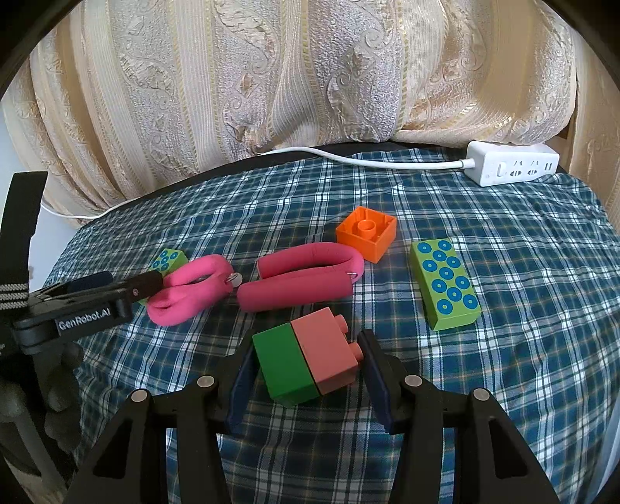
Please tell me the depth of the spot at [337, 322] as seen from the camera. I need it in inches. 4.2 inches
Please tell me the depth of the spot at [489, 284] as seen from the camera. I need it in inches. 5.1 inches
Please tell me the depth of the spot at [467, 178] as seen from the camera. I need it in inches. 8.4 inches
